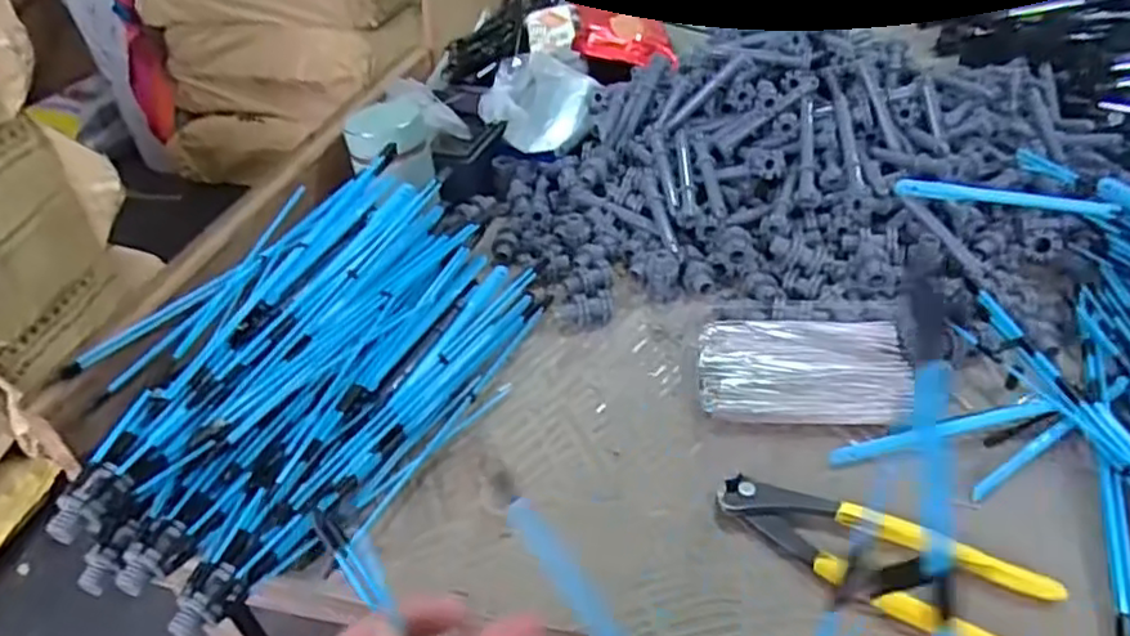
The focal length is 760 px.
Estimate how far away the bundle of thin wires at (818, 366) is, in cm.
49.2
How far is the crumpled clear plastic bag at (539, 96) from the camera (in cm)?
70.9
